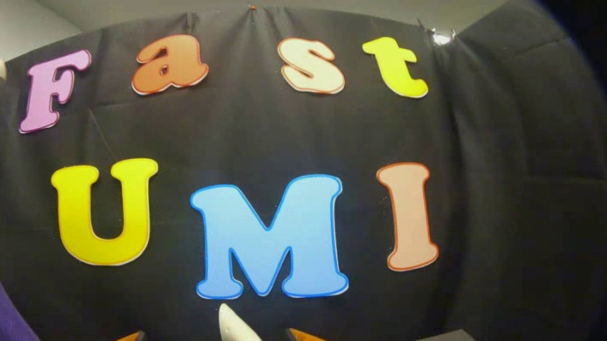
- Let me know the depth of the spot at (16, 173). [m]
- about 0.522 metres
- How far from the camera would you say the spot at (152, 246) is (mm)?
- about 580 millimetres
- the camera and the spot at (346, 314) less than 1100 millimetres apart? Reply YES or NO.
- YES
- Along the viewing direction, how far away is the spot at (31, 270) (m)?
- about 0.457 metres
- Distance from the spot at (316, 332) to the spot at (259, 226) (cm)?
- about 32.9 centimetres
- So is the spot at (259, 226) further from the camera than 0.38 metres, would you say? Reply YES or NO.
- YES
